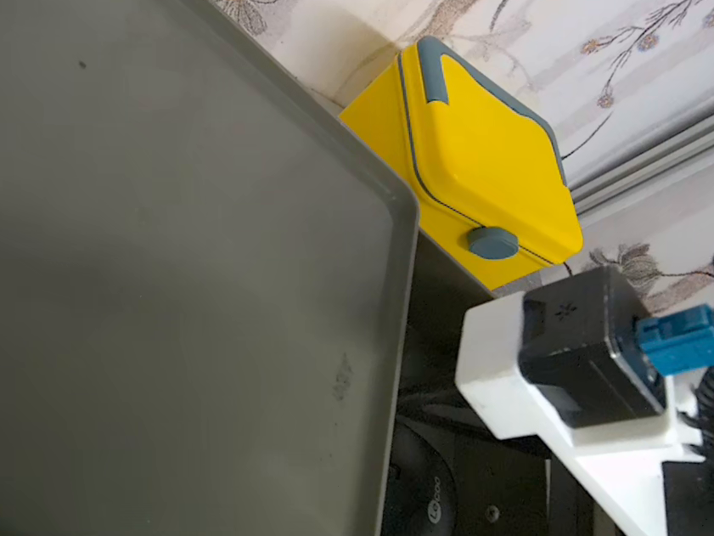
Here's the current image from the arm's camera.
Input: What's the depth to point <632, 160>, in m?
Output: Its depth is about 0.921 meters.
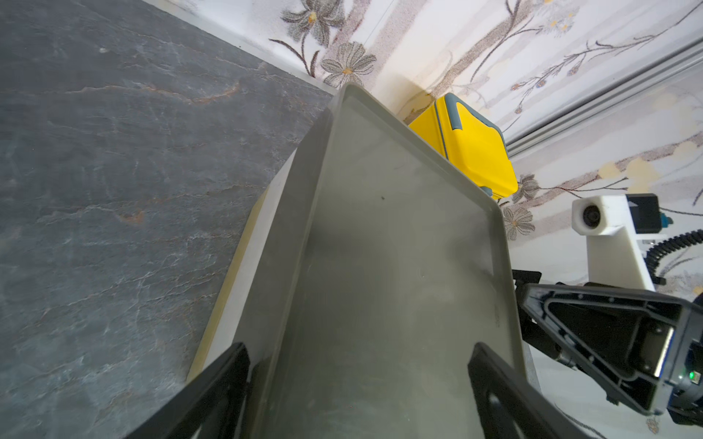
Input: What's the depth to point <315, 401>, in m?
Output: Its depth is about 0.103 meters.
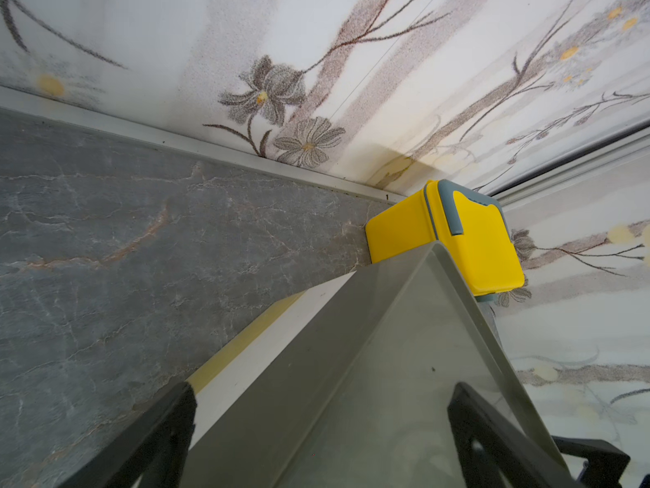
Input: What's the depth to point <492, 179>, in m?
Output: Its depth is about 0.714 meters.
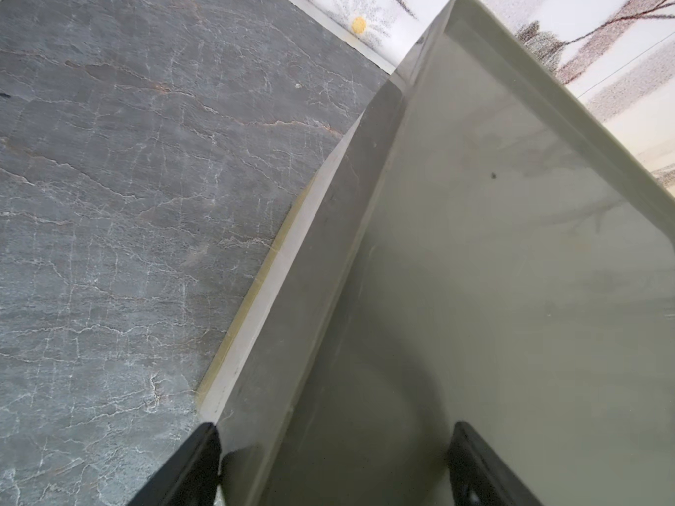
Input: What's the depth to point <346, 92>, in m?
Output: Its depth is about 0.387 meters.
